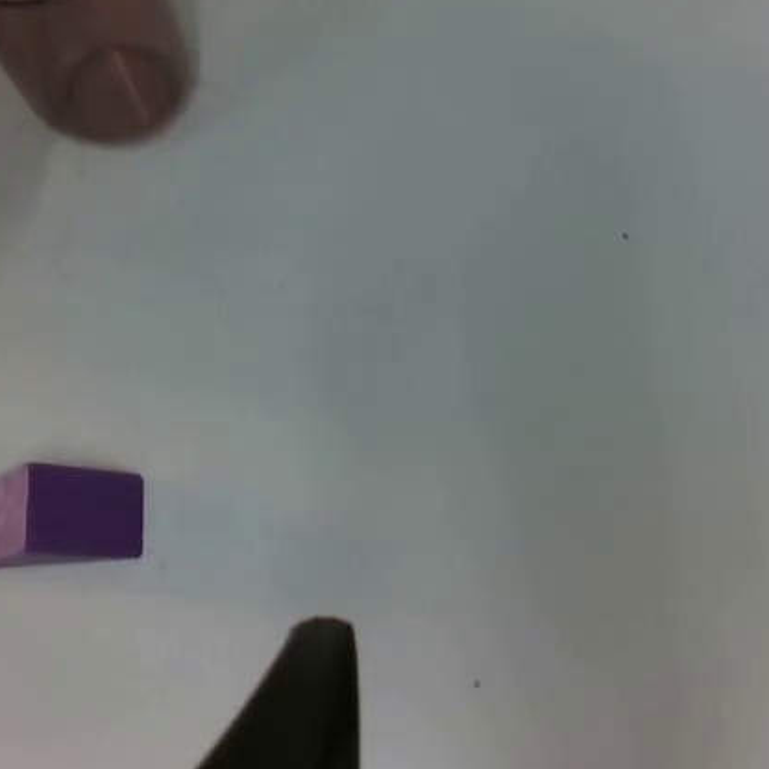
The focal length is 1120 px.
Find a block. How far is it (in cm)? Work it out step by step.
Position in the image: (39, 514)
Edge pixels: (57, 464), (57, 561)
Size in pixels = 561 - 464 = 97 px
Real size ≈ 3.2 cm
Distance from the camera = focal length * real size / size in pixels = 1120 * 3.2 / 97 = 36.9 cm
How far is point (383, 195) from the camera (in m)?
0.429
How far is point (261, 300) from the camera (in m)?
0.417
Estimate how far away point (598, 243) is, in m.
0.420
